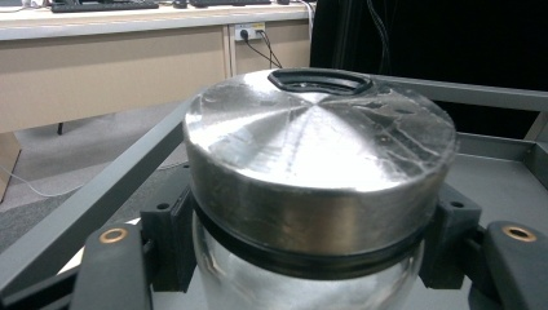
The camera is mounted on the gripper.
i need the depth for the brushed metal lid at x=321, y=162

Estimated at 5.3 cm.

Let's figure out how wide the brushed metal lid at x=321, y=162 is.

Maybe 5.3 cm.

